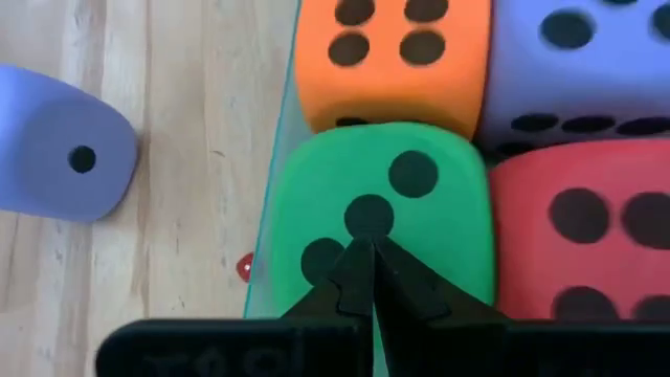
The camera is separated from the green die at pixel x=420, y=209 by 112mm.
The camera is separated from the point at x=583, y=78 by 103mm.
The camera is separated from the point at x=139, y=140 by 249mm.
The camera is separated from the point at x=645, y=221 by 95mm.
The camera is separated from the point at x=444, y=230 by 109mm.
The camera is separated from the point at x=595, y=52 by 102mm.
